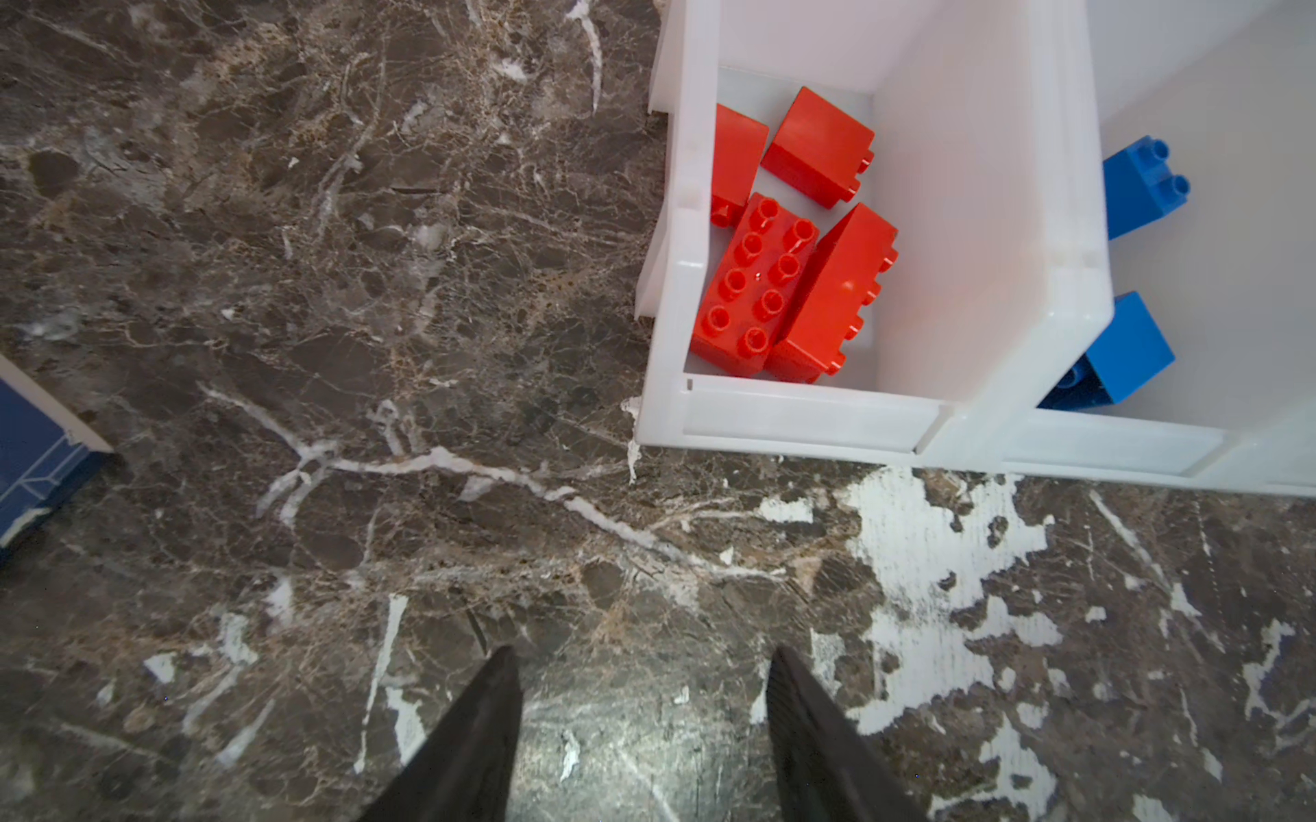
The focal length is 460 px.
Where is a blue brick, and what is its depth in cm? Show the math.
Pixel: (1144, 190)
Edges: (1116, 153), (1154, 220)
Size in the image = sqrt((1154 - 1116)**2 + (220 - 153)**2) = 77 px
True size ~ 3.1 cm
Depth = focal length * true size / size in the image = 460 * 3.1 / 77 = 18.5 cm
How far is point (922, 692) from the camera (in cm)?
19.3
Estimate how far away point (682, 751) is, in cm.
17.6
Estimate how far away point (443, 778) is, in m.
0.06
